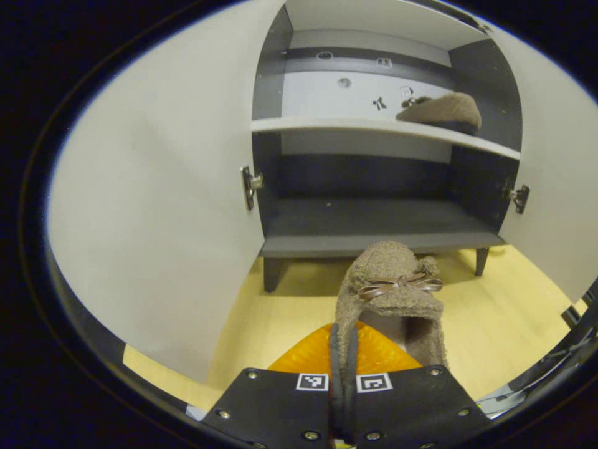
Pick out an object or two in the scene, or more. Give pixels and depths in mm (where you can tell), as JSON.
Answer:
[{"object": "brown shoe", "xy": [390, 293]}, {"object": "open cabinet", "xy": [369, 217], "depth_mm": 368}, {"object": "table", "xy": [500, 317]}]

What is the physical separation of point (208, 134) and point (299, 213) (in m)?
0.274

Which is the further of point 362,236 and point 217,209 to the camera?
point 362,236

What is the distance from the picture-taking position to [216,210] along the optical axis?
0.635 ft

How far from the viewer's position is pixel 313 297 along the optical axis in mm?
361

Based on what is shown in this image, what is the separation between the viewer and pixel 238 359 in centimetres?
24.5

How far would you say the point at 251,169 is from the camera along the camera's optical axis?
0.264 m

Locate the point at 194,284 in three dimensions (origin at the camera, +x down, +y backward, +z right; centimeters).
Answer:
(5.9, -15.5, -9.7)

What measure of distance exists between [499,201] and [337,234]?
0.374 meters

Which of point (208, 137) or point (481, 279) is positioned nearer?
point (208, 137)

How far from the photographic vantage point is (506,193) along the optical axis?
238mm

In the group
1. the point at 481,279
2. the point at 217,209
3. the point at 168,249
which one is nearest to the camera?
the point at 168,249

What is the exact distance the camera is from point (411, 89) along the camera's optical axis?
312 mm

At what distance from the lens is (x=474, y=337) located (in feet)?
0.598

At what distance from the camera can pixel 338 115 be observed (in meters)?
0.385

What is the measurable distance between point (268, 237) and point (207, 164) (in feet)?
0.624

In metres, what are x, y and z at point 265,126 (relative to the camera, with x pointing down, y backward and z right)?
(-0.144, -0.232, -0.050)

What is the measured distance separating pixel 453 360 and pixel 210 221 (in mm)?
393
